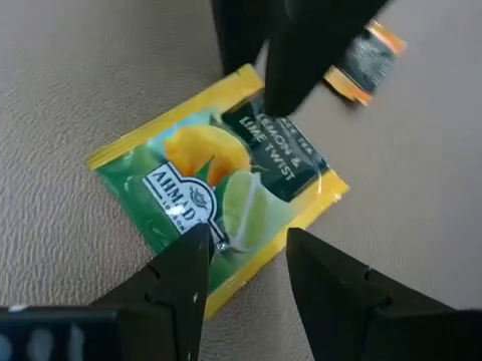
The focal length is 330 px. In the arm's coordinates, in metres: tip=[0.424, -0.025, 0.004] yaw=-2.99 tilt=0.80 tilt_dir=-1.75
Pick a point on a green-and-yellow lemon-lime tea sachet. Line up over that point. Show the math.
Green-and-yellow lemon-lime tea sachet: at (220, 165)
Going straight down, the gripper lands at: (249, 240)
Gap right in the picture ≈ -0.014 m
Gap up in the picture ≈ 0.019 m
Picture right, in the arm's axes = (cos(yaw), sin(yaw)) = (cos(-2.99), sin(-2.99)) = (-0.989, -0.151)
Picture up, in the arm's axes = (-sin(yaw), cos(yaw)) = (0.151, -0.989)
Move = gap right × picture right + gap up × picture up = -0.014 × (-0.989, -0.151) + 0.019 × (0.151, -0.989) = (0.017, -0.017) m
Goal = tip + move = (0.424, -0.025) + (0.017, -0.017) = (0.441, -0.042) m
Length of the move = √(0.017² + (-0.017)²) = 0.024 m
Lined up before moving (within 0.02 m)? 0.024 ≥ 0.02, so no
